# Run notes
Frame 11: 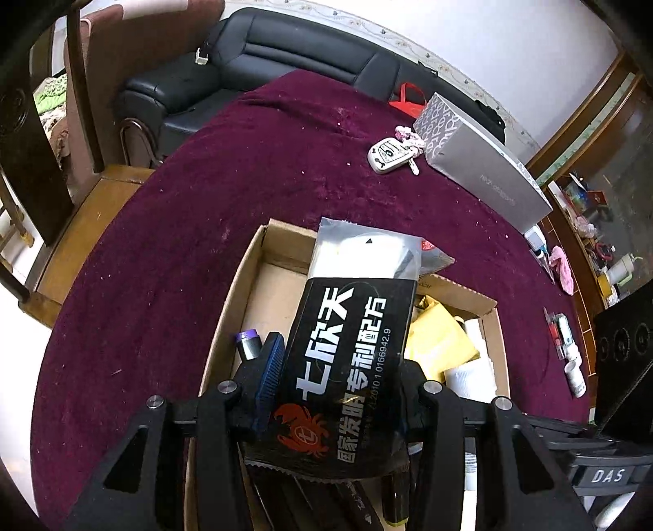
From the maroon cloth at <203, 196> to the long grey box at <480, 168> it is fifteen inches.
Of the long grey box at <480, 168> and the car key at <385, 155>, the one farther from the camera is the long grey box.
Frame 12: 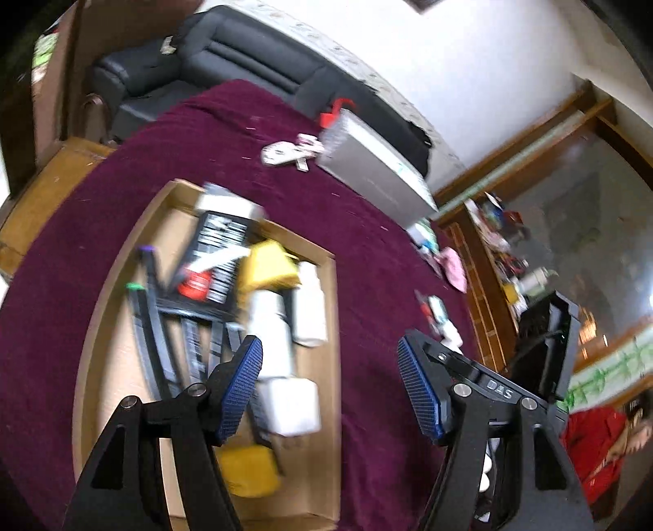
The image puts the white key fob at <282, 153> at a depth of fifteen inches.
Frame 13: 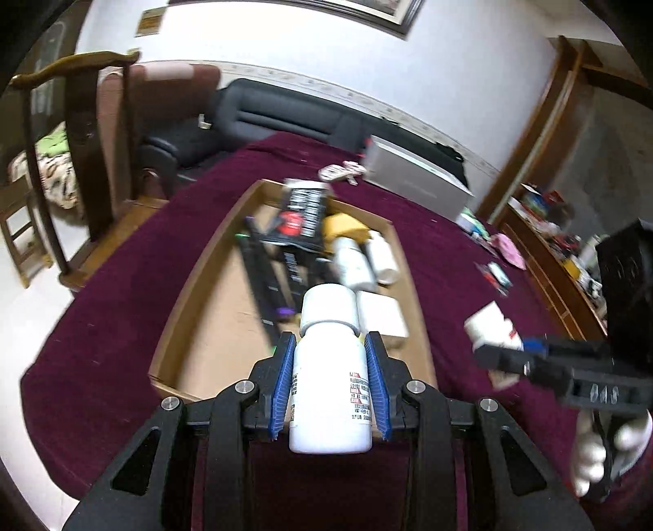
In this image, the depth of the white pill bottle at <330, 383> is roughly three inches.
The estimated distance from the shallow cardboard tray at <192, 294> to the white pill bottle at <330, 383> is five inches.
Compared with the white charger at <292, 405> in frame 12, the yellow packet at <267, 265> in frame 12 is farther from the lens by two inches.
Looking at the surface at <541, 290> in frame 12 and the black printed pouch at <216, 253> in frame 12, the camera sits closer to the black printed pouch at <216, 253> in frame 12.
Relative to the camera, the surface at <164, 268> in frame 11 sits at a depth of five inches.
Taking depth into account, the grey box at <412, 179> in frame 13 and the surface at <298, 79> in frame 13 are fifty-four inches apart.
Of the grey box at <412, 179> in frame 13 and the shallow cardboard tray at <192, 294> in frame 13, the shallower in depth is the shallow cardboard tray.
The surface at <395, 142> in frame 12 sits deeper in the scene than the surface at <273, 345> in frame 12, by forty-seven inches.
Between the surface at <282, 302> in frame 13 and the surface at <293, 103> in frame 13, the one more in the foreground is the surface at <282, 302> in frame 13.
